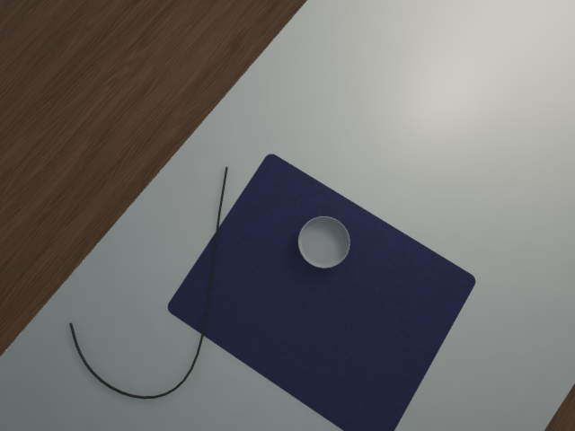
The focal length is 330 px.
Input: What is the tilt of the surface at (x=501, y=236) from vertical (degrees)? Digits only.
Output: 90
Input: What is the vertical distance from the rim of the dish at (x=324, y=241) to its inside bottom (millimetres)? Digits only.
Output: 19
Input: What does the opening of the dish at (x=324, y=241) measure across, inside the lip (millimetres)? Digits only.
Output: 87
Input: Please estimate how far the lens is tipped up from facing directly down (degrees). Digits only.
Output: 8
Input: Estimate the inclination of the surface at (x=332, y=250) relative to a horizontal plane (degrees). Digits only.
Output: 0
